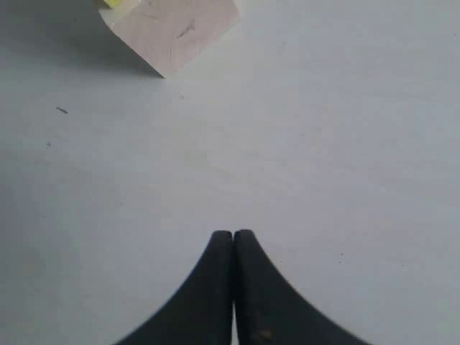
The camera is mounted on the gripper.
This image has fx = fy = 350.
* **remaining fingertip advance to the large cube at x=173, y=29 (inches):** 6.6
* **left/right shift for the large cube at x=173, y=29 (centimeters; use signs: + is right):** -3.9
